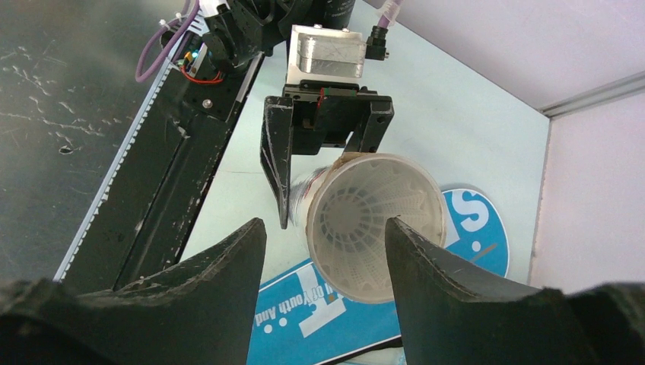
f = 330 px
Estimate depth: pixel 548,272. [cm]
I'd say 72.0 cm.
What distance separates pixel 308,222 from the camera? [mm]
Pixel 308,222 sits about 147 mm away.
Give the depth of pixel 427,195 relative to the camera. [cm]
Maybe 15.5 cm.
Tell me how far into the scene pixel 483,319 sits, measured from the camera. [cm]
Close to 5.5 cm.
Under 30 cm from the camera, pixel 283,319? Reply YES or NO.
NO
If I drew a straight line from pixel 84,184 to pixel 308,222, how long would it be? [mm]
Around 442 mm.
